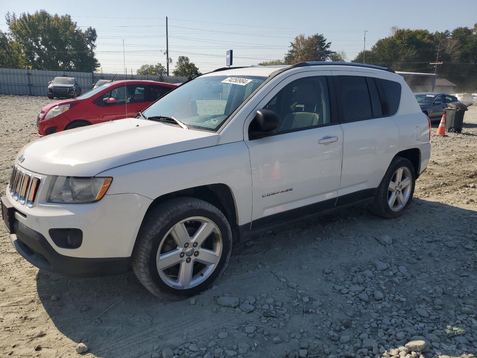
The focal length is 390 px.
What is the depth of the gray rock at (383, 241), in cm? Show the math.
Edge pixels: (376, 240), (391, 238)
Real span ≈ 17.3 cm
Span in the image = √((391 - 376)² + (240 - 238)²) = 15 px
Depth = focal length · real span / span in the image = 390 · 17.3 / 15 = 449.8 cm
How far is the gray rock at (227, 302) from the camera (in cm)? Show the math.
Edge pixels: (216, 300), (239, 303)
Real span ≈ 19.1 cm
Span in the image = √((239 - 216)² + (303 - 300)²) = 23 px
Depth = focal length · real span / span in the image = 390 · 19.1 / 23 = 323.9 cm
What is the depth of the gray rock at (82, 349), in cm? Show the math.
Edge pixels: (75, 348), (89, 348)
Real span ≈ 9.7 cm
Span in the image = 89 - 75 = 14 px
Depth = focal length · real span / span in the image = 390 · 9.7 / 14 = 270.2 cm
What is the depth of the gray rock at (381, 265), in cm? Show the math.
Edge pixels: (373, 262), (388, 268)
Real span ≈ 16.2 cm
Span in the image = √((388 - 373)² + (268 - 262)²) = 16 px
Depth = focal length · real span / span in the image = 390 · 16.2 / 16 = 394.9 cm
